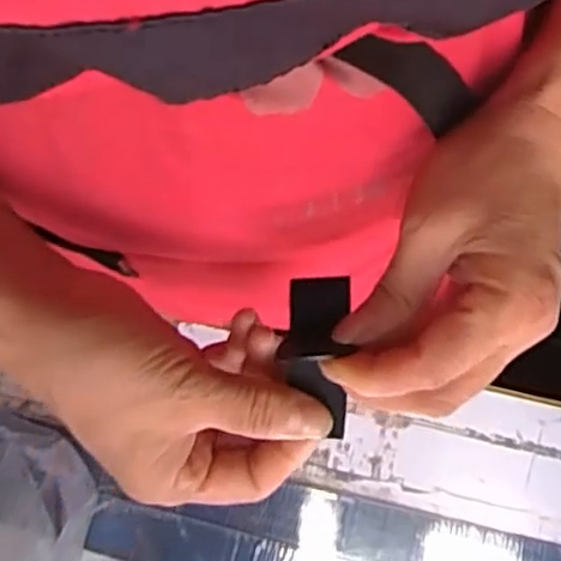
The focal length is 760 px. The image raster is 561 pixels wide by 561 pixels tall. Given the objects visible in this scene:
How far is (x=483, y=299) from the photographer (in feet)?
0.856

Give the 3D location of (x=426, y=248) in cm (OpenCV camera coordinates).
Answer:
(5.4, -1.2, 27.8)

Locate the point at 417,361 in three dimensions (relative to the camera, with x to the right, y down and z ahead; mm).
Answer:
(49, 28, 269)

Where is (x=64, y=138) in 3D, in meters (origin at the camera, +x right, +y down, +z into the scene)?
(-0.078, -0.052, 0.280)

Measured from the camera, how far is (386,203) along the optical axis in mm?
329

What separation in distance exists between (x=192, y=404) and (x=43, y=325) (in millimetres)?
63

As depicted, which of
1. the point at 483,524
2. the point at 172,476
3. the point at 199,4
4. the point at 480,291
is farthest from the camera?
the point at 483,524

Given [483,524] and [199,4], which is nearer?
[199,4]

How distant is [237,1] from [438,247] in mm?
132

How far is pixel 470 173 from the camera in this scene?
27.7cm

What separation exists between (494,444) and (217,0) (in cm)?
42.1

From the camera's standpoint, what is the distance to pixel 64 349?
11.63 inches

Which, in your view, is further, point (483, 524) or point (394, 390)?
point (483, 524)

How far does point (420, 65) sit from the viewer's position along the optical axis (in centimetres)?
26.4

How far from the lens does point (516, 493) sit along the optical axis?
1.691 ft

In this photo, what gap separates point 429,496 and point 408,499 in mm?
15

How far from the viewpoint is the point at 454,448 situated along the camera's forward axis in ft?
1.714

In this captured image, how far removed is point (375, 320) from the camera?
0.293 metres

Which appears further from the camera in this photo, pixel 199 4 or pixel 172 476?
pixel 172 476

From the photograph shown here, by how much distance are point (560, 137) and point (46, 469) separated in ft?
1.299

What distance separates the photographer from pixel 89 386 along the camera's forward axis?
11.63 inches

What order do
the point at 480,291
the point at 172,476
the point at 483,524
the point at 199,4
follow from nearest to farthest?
the point at 199,4 < the point at 480,291 < the point at 172,476 < the point at 483,524
